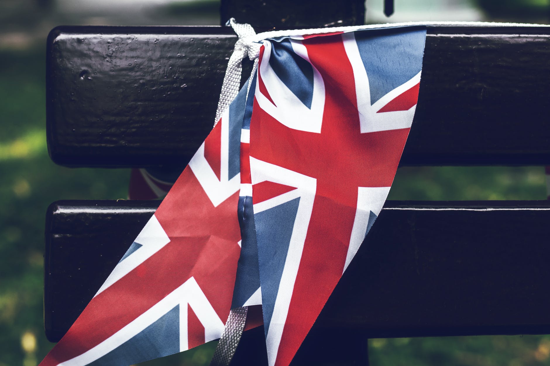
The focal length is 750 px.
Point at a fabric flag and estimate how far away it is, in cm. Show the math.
Location: (324, 162)
Opposite edges: (271, 363), (357, 31)
Span in pixels = sqrt((357 - 271)^2 + (363 - 31)^2) = 343 px
Physical span ≈ 21.8 cm
Distance from the camera = focal length * physical span / span in pixels = 750 * 21.8 / 343 = 47.7 cm
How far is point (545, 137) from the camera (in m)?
0.51
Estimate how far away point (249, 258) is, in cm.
47.6
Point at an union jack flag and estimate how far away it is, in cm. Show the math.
Location: (170, 268)
Opposite edges: (110, 364), (245, 87)
Span in pixels = sqrt((245 - 110)^2 + (364 - 87)^2) = 308 px
Physical span ≈ 19.6 cm
Distance from the camera = focal length * physical span / span in pixels = 750 * 19.6 / 308 = 47.7 cm
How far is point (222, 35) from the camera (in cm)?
49.6
